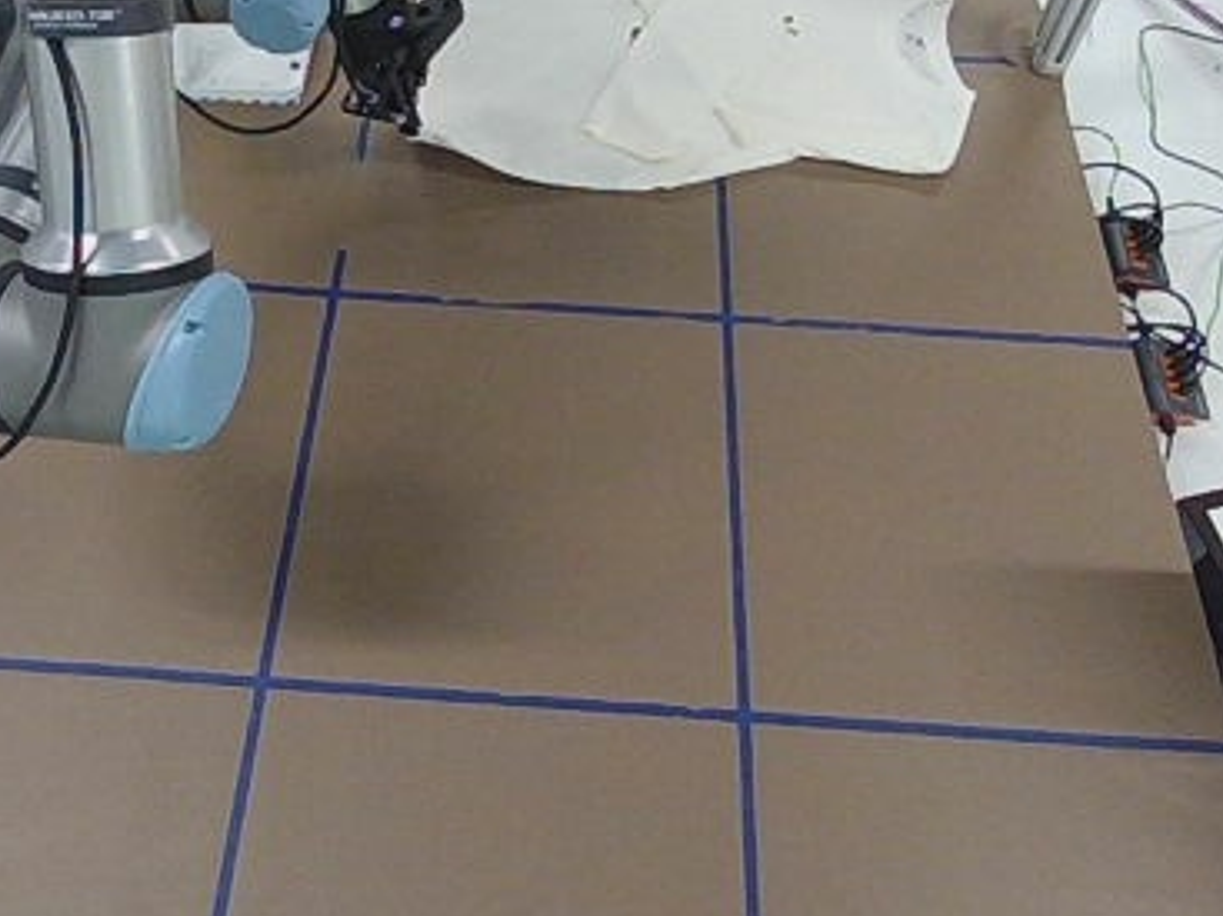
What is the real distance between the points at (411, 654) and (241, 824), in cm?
18.7
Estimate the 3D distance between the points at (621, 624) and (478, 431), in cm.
22.6
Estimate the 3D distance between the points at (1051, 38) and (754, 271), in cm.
47.0
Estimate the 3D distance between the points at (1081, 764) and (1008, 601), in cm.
14.2
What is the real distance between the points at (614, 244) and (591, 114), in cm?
18.5
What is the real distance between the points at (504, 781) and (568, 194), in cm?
62.1
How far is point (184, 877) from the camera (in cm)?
93.8
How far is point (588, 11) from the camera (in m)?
1.495
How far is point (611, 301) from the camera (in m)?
1.247
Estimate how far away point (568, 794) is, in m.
0.973
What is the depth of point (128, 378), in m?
0.739
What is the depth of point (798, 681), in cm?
102.6
